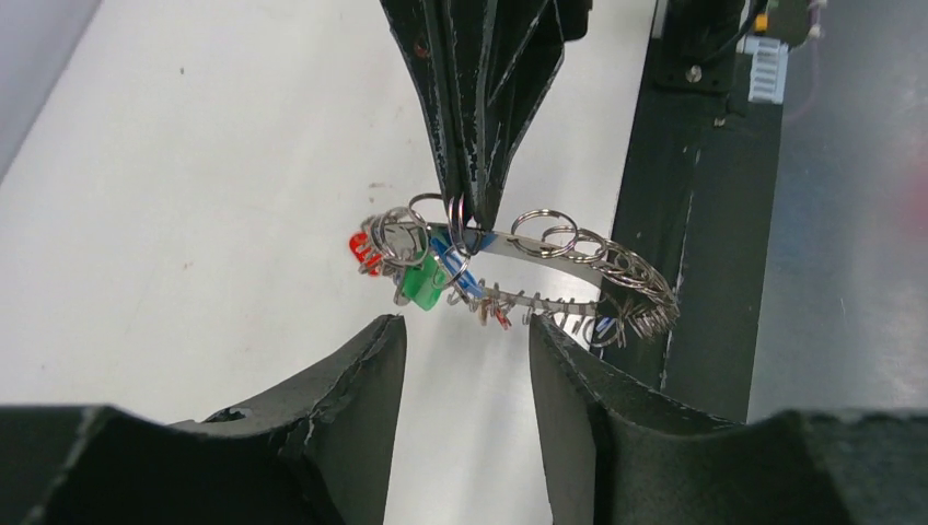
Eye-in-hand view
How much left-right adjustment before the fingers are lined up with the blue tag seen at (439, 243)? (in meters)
Left 0.010 m.

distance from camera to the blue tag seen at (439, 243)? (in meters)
0.171 m.

